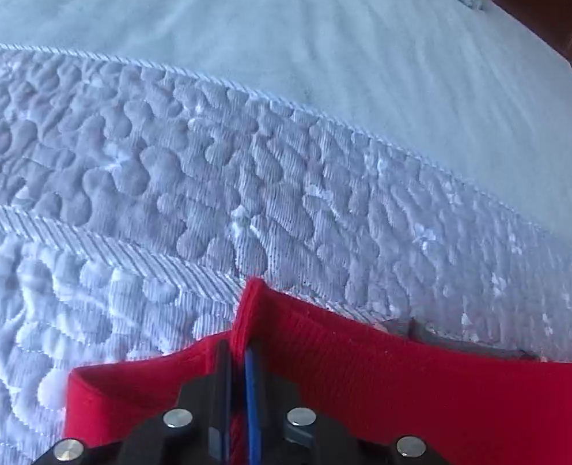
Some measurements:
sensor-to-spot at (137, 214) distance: 17.6cm.
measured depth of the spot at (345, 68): 31.9cm.
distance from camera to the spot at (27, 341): 12.4cm.
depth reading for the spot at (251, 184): 21.2cm.
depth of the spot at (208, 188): 20.0cm.
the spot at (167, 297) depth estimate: 16.3cm.
